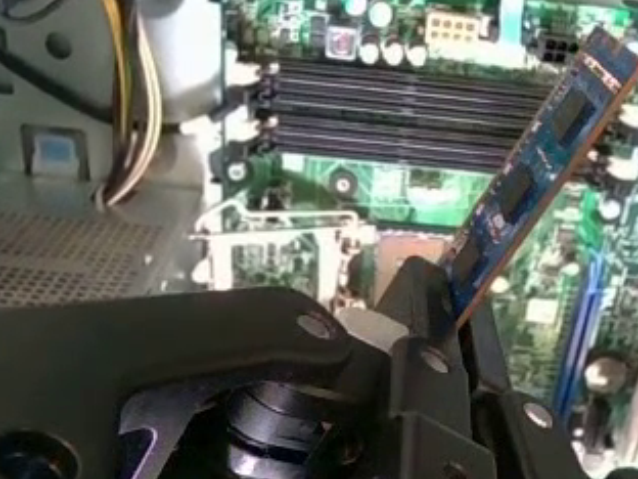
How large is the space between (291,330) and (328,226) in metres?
0.236

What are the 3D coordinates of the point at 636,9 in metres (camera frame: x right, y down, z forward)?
(0.120, -0.087, 0.305)

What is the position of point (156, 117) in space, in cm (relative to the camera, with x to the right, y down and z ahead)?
(-6.3, -4.7, 33.5)

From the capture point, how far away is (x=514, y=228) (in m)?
0.137

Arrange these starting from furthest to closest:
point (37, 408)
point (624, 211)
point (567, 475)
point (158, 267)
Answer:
point (624, 211) → point (158, 267) → point (567, 475) → point (37, 408)

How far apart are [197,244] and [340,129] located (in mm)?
73

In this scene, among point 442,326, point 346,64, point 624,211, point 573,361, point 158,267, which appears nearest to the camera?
point 442,326

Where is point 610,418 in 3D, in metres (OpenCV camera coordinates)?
(0.143, 0.088, 0.379)

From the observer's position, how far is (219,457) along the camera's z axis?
107 millimetres

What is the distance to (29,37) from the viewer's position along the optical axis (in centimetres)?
33.6

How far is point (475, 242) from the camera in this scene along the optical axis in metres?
0.148

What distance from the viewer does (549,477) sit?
103 mm

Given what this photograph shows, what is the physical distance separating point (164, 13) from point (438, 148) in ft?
0.384

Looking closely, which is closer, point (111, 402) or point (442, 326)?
point (111, 402)

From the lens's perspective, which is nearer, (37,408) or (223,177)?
(37,408)

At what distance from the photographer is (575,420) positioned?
380 millimetres

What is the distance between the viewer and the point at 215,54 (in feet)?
1.092

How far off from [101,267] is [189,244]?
0.143 ft

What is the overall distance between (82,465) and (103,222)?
259 mm

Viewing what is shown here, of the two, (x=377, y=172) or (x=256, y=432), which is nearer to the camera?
(x=256, y=432)

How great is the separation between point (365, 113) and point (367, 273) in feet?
0.234

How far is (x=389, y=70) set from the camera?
1.035ft

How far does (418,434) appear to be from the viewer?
3.73 inches
